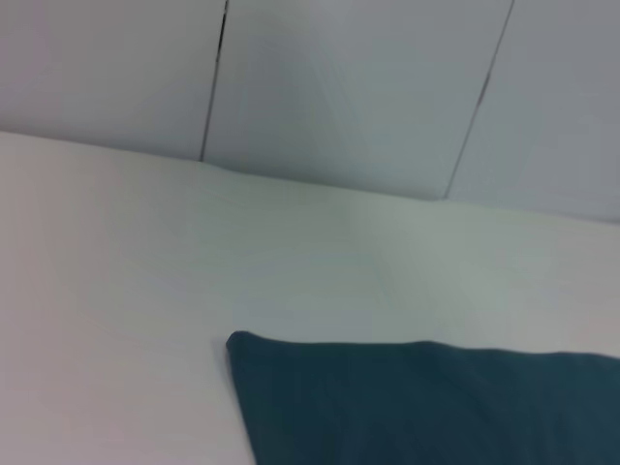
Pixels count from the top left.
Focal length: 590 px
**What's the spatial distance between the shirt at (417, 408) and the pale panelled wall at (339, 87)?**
They're about 53.0 centimeters apart.

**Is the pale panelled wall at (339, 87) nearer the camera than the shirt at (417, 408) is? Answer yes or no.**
no

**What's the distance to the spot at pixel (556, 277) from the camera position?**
Roughly 73.1 centimeters.

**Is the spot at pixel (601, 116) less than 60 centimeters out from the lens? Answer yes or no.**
no

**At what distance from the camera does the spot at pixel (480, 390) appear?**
46.0 centimeters, roughly.

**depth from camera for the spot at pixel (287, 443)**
Somewhere near 35.9 centimeters.

